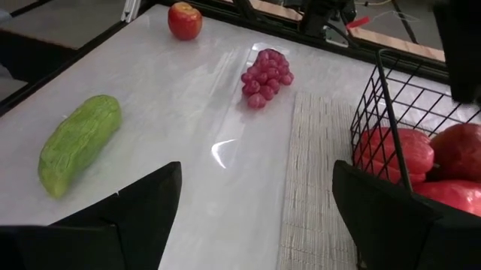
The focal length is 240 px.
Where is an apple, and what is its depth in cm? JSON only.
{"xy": [184, 15], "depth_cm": 43.1}
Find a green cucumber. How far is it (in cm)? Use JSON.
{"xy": [80, 136], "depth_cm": 25.1}
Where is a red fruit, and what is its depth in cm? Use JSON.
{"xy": [456, 142], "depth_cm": 28.9}
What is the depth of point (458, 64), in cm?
17.5
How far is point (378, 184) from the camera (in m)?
0.08
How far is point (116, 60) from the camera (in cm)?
40.4
